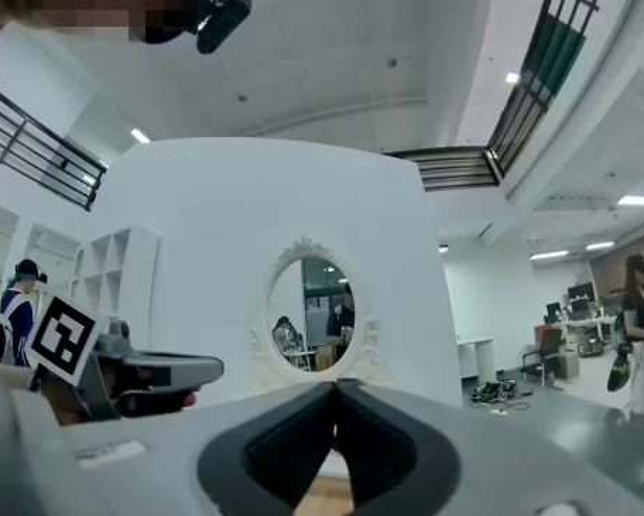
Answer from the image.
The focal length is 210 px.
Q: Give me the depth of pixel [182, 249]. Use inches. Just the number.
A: 53.6
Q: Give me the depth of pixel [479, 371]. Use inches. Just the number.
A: 97.4
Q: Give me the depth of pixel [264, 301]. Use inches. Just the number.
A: 42.0
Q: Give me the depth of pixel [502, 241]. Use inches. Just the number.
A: 132.6
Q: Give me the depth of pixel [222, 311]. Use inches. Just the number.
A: 44.5
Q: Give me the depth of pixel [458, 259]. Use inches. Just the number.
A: 136.7
